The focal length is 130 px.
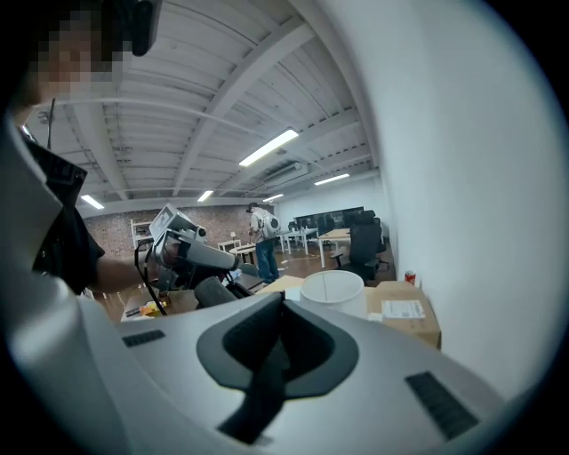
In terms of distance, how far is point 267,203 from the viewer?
19.158 feet

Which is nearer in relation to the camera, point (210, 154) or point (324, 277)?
point (324, 277)

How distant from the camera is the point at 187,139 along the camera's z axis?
206.3 cm

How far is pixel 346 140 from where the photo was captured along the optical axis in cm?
324.8

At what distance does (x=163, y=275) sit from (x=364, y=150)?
5.04m

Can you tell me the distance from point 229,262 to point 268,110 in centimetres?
269.7

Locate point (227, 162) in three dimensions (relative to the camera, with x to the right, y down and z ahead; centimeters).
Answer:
(-158.8, -181.9, 339.6)

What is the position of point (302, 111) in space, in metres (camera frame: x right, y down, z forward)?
(0.351, -2.147, 2.033)

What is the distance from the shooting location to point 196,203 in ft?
15.23

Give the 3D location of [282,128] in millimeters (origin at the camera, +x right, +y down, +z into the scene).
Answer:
(-33, -2097, 2484)

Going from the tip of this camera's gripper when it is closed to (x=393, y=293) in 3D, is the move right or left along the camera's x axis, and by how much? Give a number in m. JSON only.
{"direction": "right", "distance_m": 0.493}

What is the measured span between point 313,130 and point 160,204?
5.53 meters

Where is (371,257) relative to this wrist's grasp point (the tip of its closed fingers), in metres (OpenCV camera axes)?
(1.247, 0.378, 1.584)

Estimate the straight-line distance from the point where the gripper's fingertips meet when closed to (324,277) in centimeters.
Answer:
22.0

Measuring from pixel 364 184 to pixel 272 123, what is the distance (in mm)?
4335

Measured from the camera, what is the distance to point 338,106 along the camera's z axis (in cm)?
189.7

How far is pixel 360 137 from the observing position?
3034 mm

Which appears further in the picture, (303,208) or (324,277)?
(303,208)

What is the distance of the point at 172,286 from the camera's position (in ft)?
0.59

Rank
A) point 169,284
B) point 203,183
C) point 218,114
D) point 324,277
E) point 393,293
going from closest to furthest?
point 169,284, point 324,277, point 393,293, point 218,114, point 203,183

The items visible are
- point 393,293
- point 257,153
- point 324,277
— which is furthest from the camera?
point 257,153

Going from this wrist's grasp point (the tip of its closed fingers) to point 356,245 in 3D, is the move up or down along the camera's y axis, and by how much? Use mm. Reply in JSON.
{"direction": "down", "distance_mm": 241}

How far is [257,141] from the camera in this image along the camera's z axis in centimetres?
284.6

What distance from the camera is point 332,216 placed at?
530.3 cm

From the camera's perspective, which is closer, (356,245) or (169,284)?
(169,284)

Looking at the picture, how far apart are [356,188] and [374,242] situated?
4054mm

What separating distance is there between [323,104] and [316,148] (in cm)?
175.2
